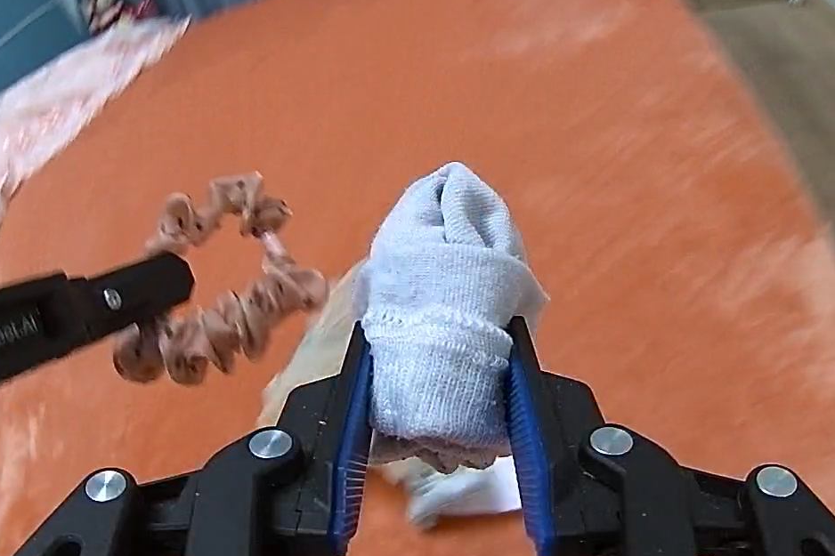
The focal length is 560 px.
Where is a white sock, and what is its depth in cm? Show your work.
Position in the image: (444, 278)
Edge pixels: (362, 324), (540, 308)
Span in the image = √((540 - 362)² + (324 - 308)²) = 179 px
Real span ≈ 3.9 cm
Depth = focal length · real span / span in the image = 560 · 3.9 / 179 = 12.2 cm
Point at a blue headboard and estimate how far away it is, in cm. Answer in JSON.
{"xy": [14, 16], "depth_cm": 147.1}
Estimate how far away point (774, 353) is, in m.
0.31
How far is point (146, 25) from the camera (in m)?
1.67
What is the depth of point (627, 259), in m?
0.41
